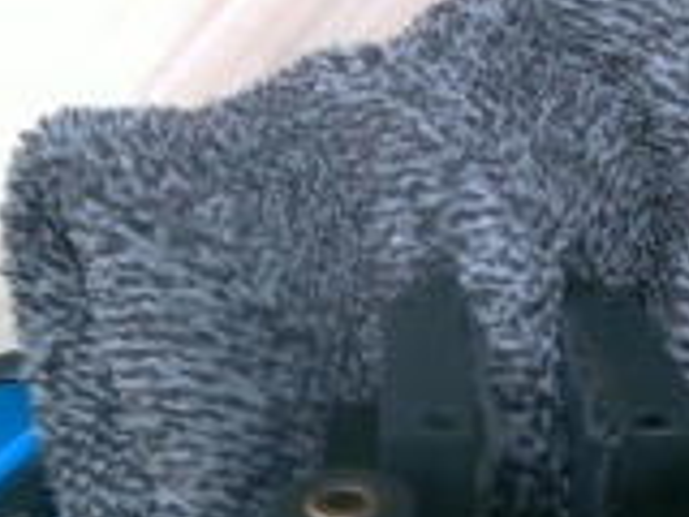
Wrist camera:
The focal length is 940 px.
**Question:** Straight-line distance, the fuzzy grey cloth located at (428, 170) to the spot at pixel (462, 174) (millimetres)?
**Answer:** Approx. 4 millimetres

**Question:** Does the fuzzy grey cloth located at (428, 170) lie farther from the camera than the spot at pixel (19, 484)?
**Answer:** No

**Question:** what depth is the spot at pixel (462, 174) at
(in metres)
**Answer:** Approx. 0.099 metres

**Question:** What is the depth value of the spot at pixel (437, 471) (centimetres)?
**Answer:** Approx. 7.4 centimetres

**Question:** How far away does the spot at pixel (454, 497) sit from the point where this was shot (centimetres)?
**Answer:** Approx. 7.3 centimetres

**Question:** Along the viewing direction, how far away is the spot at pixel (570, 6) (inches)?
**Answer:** Approx. 4.1 inches

